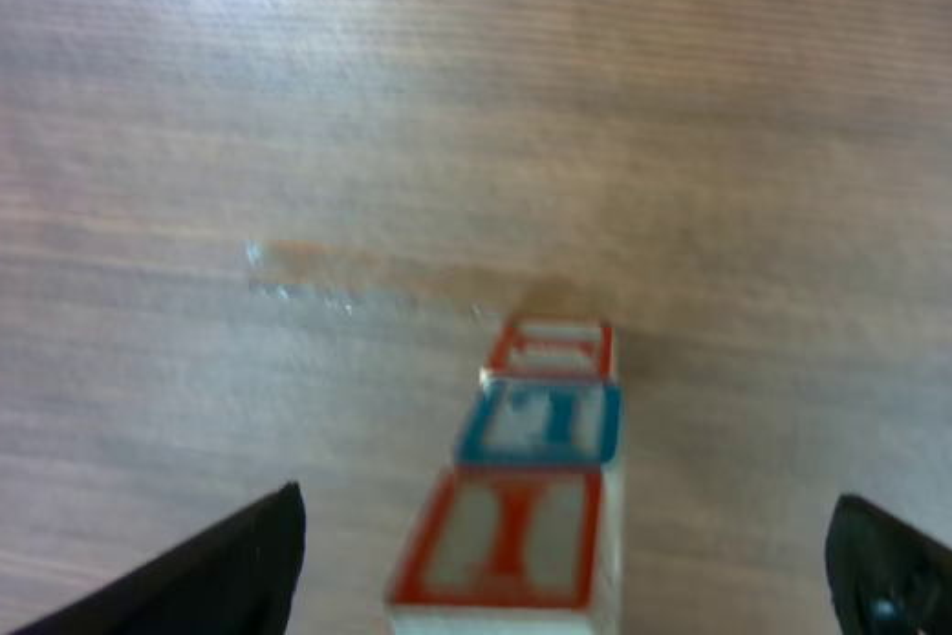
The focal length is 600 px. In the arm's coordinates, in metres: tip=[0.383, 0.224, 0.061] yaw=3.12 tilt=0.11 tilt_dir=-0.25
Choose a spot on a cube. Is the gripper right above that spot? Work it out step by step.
Cube: at (544, 348)
Going straight down, the gripper lands at: (564, 522)
Error right in the picture: about -0.011 m
Error up in the picture: about 0.002 m
Picture right, in the arm's axes = (cos(yaw), sin(yaw)) = (cos(3.12), sin(3.12)) = (-1.000, 0.022)
Picture up, in the arm's axes = (-sin(yaw), cos(yaw)) = (-0.022, -1.000)
Move = error right * picture right + error up * picture up = -0.011 * (-1.000, 0.022) + 0.002 * (-0.022, -1.000) = (0.011, -0.002) m
Target = tip + move = (0.383, 0.224) + (0.011, -0.002) = (0.394, 0.222) m
Length of the move = sqrt(0.011^2 + (-0.002)^2) = 0.011 m
Lined up (within 0.02 m)? 0.011 < 0.02, so yes
